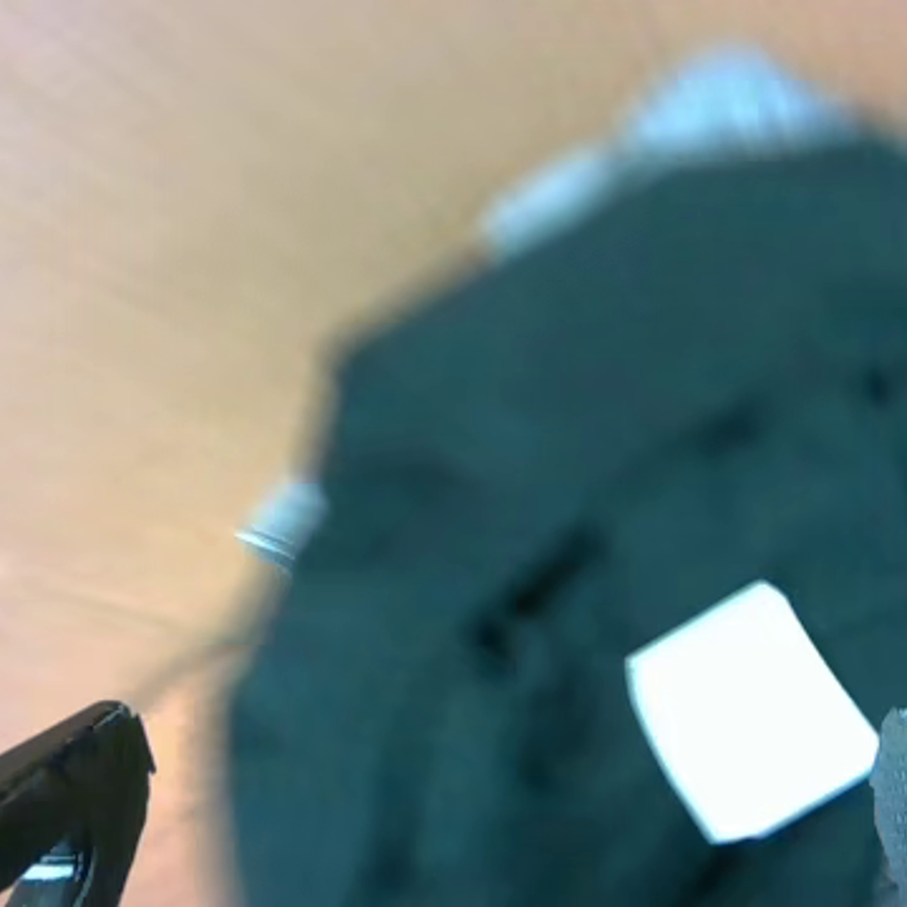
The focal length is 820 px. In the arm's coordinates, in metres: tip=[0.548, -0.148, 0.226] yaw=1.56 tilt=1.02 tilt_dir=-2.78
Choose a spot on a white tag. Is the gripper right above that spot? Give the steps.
White tag: at (764, 741)
Going straight down, the gripper lands at: (751, 811)
Gap right in the picture ≈ 0.005 m
Gap up in the picture ≈ 0.014 m
Picture right, in the arm's axes = (cos(yaw), sin(yaw)) = (cos(1.56), sin(1.56)) = (0.011, 1.000)
Picture up, in the arm's axes = (-sin(yaw), cos(yaw)) = (-1.000, 0.011)
Move = gap right × picture right + gap up × picture up = 0.005 × (0.011, 1.000) + 0.014 × (-1.000, 0.011) = (-0.014, 0.005) m
New position = tip + move = (0.548, -0.148) + (-0.014, 0.005) = (0.534, -0.143) m
Length of the move = √((-0.014)² + 0.005²) = 0.015 m
Lined up (within 0.02 m)? 0.015 < 0.02, so yes
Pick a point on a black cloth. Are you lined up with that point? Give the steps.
Black cloth: at (754, 389)
Going straight down, the gripper lands at: (751, 811)
Gap right in the picture ≈ 0.015 m
Gap up in the picture ≈ 0.097 m
Picture right, in the arm's axes = (cos(yaw), sin(yaw)) = (cos(1.56), sin(1.56)) = (0.011, 1.000)
Picture up, in the arm's axes = (-sin(yaw), cos(yaw)) = (-1.000, 0.011)
Move = gap right × picture right + gap up × picture up = 0.015 × (0.011, 1.000) + 0.097 × (-1.000, 0.011) = (-0.097, 0.016) m
New position = tip + move = (0.548, -0.148) + (-0.097, 0.016) = (0.451, -0.132) m
Length of the move = √((-0.097)² + 0.016²) = 0.098 m
Lined up (within 0.02 m)? 0.098 ≥ 0.02, so no
